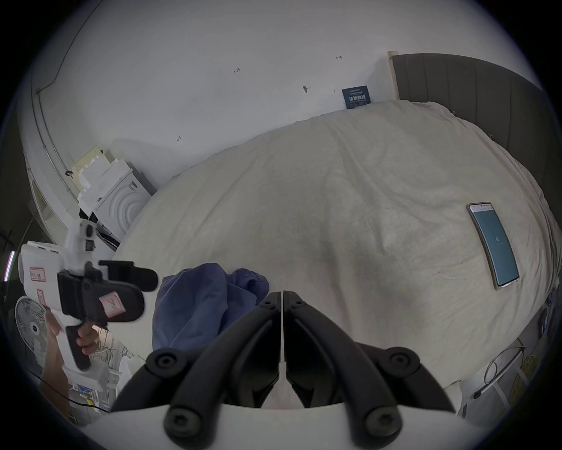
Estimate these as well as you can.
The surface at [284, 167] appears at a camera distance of 47 centimeters.
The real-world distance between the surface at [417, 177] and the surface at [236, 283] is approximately 40 centimeters.
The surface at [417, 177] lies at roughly 26 centimeters from the camera.
